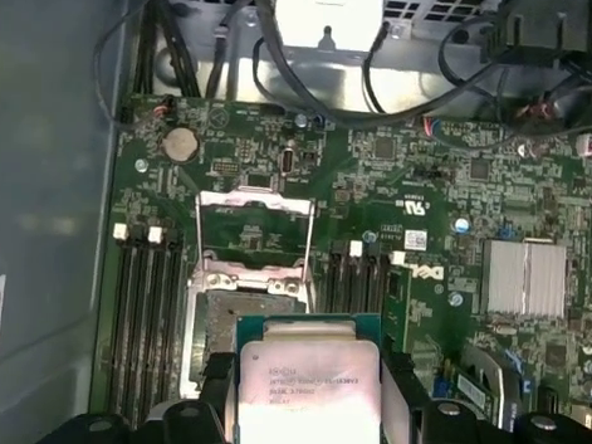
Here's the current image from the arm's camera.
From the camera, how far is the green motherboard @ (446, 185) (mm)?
300 mm.

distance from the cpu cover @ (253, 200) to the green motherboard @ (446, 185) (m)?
0.117 m.

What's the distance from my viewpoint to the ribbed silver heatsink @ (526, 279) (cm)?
28.5 cm.

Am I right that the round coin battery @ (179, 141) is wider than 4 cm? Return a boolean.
False

